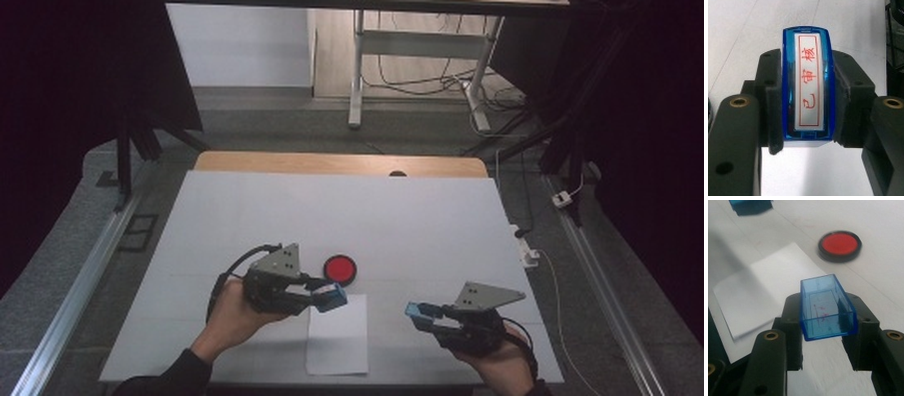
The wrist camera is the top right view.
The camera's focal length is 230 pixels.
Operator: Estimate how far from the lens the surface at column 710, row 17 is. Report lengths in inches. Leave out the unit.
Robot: 12.0
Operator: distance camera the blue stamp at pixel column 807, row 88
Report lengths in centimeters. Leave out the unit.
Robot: 10.0
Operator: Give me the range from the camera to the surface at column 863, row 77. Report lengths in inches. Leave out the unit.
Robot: 3.7
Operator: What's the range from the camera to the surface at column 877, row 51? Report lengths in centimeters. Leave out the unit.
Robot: 31.4
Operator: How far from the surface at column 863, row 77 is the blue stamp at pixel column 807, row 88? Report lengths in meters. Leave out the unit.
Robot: 0.024
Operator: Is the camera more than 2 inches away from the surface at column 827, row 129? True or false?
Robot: true
